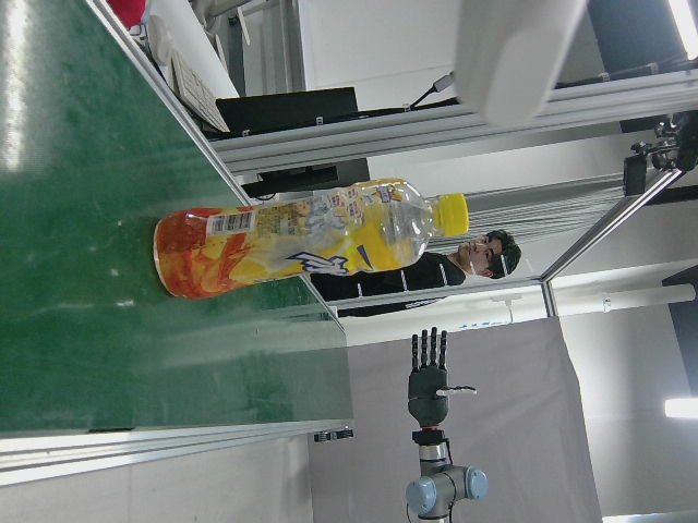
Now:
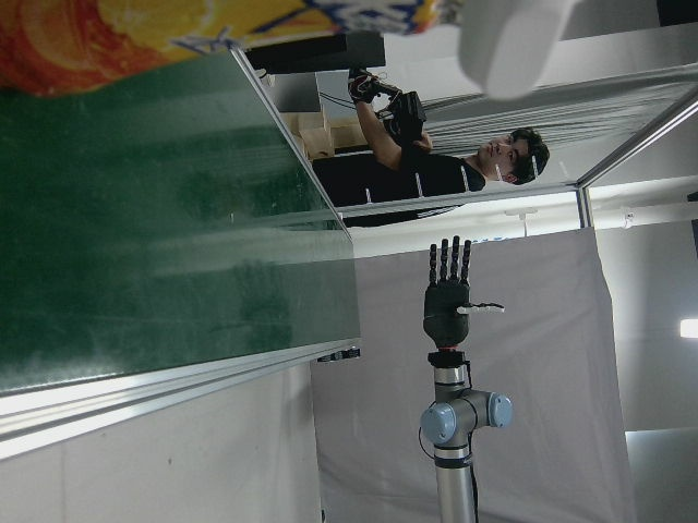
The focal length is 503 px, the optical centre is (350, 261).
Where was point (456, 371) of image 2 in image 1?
[437, 448]
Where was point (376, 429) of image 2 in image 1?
[370, 508]
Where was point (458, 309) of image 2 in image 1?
[437, 392]
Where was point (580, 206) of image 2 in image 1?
[546, 298]
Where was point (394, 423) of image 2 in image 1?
[386, 501]
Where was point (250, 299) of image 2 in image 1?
[269, 384]
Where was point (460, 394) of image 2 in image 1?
[442, 470]
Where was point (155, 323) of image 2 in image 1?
[225, 398]
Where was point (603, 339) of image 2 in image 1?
[573, 418]
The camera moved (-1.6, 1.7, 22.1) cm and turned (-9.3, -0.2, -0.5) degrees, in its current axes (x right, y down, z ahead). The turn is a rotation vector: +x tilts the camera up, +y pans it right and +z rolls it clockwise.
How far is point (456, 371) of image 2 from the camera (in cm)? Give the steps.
In image 1: (437, 448)
Lens distortion: small
Without the rotation = (437, 448) rotated by (9.3, 0.2, 0.5) degrees = (434, 360)
Shift in x = 434 - 456 = -22 px
Pixels from centre = 434 - 350 = 84 px
Depth = (focal length * move right - pixels from centre * move ahead) / shift = (503 * (-1.6) - 84 * 22.1) / (-22) = (-804.8 - 1856.4) / (-22) = -2661.2 / (-22) = 121.0 cm
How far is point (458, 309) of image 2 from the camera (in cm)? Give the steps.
In image 1: (437, 392)
Lens distortion: small
Without the rotation = (437, 392) rotated by (9.3, 0.2, 0.5) degrees = (436, 308)
Shift in x = 436 - 458 = -22 px
Pixels from centre = 436 - 350 = 86 px
Depth = (focal length * move right - pixels from centre * move ahead) / shift = (503 * (-1.6) - 86 * 22.1) / (-22) = (-804.8 - 1900.6) / (-22) = -2705.4 / (-22) = 123.0 cm
